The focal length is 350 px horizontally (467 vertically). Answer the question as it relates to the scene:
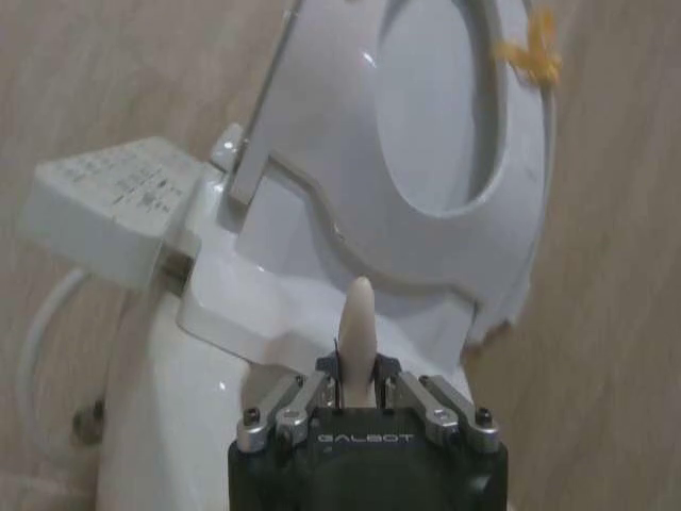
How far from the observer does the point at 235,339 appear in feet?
1.08

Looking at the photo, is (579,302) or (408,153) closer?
(408,153)

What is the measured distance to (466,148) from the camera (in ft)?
1.71

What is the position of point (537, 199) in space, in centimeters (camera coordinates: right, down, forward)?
(27.2, -6.3, 47.5)

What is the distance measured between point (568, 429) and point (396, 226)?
0.51m

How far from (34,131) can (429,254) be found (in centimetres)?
56.9

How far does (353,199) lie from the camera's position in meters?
0.38

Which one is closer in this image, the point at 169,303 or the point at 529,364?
the point at 169,303

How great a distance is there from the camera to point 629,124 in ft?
2.39

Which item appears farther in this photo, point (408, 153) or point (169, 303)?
point (408, 153)

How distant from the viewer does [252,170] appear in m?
0.37

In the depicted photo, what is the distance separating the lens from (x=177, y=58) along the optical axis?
571 millimetres

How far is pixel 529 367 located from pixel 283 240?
623mm

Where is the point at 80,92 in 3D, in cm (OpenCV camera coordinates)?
(-39.1, -18.9, 51.7)

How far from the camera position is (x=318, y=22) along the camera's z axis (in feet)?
1.08

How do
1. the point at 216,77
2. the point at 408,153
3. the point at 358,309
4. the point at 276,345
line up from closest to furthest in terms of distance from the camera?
the point at 358,309, the point at 276,345, the point at 408,153, the point at 216,77

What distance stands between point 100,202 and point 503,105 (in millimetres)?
484

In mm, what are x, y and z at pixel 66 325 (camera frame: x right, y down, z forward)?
(-479, 85, 602)

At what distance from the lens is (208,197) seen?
0.40m

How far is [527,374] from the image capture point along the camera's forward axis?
0.74 meters

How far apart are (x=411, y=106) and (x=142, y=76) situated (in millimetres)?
425

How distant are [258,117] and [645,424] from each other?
2.232 feet

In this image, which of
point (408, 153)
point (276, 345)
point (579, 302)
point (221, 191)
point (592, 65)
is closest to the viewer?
point (276, 345)
